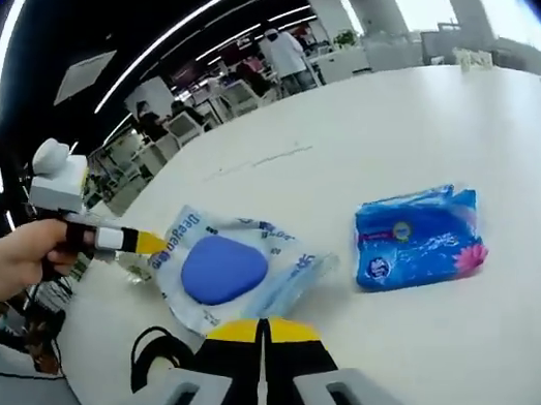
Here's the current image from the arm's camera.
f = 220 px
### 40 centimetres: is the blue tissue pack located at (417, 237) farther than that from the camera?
no

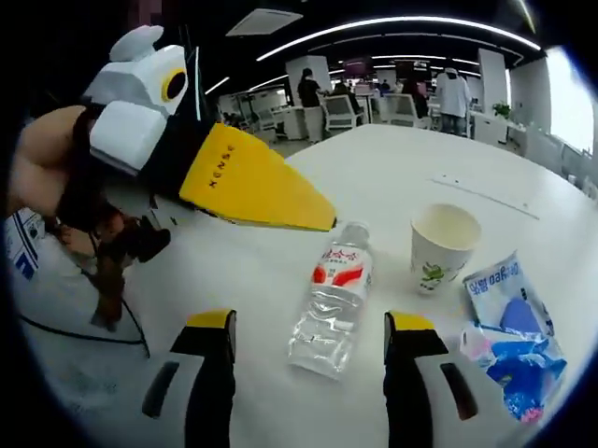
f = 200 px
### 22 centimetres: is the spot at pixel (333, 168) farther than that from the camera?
yes

